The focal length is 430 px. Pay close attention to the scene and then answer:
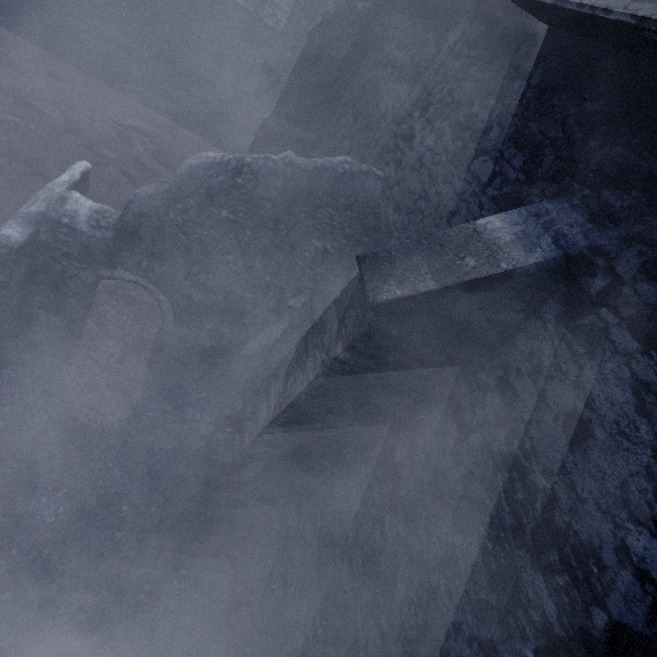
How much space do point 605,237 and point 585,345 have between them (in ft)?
2.45

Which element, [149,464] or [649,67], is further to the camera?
[149,464]

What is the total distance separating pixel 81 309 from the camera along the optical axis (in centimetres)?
718

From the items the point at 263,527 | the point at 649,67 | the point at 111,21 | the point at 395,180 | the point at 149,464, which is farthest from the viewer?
the point at 111,21

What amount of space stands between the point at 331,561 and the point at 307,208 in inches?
178

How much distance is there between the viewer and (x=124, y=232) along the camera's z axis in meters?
6.27

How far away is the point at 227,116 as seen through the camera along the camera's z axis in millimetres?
18987

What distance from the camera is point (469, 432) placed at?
320 cm

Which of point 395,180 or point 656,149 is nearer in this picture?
point 656,149

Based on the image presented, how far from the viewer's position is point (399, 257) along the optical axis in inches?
131

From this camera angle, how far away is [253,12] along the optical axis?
23798 millimetres

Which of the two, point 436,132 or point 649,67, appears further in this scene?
point 436,132

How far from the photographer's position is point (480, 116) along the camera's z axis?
466 cm

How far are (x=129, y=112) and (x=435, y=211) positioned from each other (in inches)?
523

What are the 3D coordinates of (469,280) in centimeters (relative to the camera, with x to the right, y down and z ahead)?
(95, -32, 292)

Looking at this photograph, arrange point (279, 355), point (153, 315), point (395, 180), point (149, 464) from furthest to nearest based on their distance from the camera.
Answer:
point (153, 315) > point (279, 355) > point (149, 464) > point (395, 180)

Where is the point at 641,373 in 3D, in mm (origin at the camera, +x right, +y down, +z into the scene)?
(1698, 252, 2370)

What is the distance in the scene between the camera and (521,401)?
2.93m

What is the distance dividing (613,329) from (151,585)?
18.8 ft

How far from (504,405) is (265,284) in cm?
468

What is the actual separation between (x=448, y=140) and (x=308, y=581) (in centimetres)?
504

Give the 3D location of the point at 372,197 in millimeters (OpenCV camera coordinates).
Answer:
(608, -1826, 6112)

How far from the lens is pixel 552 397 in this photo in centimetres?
275
